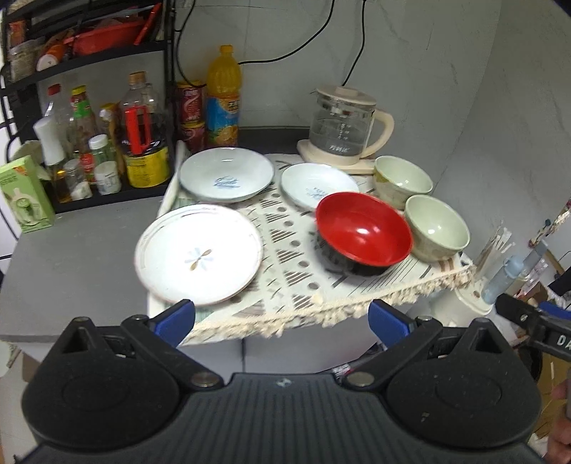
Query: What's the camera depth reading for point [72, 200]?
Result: It's 0.436 meters away.
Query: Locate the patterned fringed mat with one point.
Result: [286, 271]
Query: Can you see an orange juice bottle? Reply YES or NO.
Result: YES
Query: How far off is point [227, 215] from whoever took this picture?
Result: 0.443 meters.
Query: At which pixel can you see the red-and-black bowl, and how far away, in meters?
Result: [364, 232], 0.463 meters
